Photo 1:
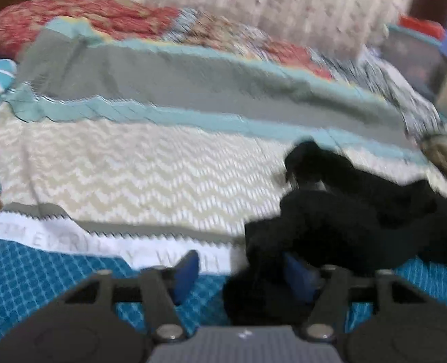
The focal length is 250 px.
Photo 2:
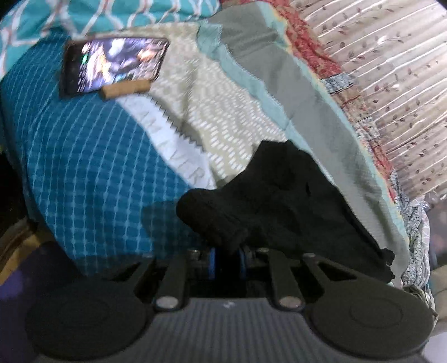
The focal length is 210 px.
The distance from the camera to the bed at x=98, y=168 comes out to 16.1 centimeters.
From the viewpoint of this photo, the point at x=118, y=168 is 17.2 centimeters away.
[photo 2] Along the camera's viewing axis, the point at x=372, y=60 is 78.9 centimeters out.
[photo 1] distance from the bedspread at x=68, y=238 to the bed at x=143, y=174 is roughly 14.4 centimeters
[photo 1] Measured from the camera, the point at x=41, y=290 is 17.6 centimeters away.
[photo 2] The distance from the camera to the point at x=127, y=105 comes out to 21.2 centimeters.
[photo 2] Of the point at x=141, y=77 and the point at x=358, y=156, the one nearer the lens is the point at x=141, y=77.
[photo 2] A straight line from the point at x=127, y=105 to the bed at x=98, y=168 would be 9.5 centimeters long.
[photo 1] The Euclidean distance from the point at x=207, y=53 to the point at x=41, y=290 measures 68.3 centimeters.
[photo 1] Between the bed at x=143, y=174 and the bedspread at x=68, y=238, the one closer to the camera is the bedspread.
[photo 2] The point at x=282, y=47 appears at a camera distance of 56.7 centimeters.
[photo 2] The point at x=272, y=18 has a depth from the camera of 52.6 centimeters.
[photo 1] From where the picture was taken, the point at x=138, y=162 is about 35.8 centimeters away.
